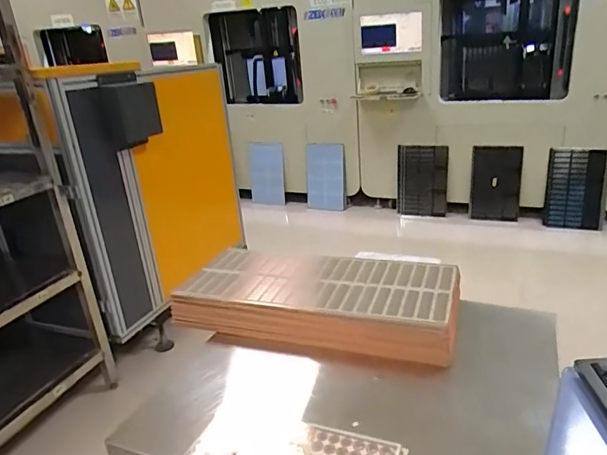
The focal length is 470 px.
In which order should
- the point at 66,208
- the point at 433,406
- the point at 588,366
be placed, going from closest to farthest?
the point at 588,366, the point at 433,406, the point at 66,208

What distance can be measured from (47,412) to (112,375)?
273 mm

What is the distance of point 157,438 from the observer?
78.8cm

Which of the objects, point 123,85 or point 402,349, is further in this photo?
point 123,85

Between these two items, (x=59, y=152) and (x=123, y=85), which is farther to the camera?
(x=123, y=85)

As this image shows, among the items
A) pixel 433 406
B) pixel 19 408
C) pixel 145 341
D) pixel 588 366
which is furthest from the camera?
pixel 145 341

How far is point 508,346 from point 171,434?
24.24 inches

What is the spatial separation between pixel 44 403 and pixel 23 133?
2.946ft

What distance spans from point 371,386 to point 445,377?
13.5cm

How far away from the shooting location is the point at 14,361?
1596mm

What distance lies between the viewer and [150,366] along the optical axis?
6.905ft

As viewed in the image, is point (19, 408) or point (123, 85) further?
point (123, 85)

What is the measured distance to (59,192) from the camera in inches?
64.96

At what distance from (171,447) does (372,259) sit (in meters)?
0.603

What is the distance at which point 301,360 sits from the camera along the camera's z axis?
950 mm

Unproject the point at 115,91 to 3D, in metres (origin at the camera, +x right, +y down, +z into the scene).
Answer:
(-0.643, -0.468, 1.654)

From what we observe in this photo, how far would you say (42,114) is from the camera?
1.559 meters

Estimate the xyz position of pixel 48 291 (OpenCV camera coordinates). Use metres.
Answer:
(-0.839, 0.212, 1.607)

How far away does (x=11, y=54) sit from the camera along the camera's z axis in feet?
4.720

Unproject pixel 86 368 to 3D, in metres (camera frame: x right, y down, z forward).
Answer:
(-0.766, 0.499, 1.712)

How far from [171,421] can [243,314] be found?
0.267 meters

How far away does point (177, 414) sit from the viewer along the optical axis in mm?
830

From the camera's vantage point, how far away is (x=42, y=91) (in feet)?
4.982
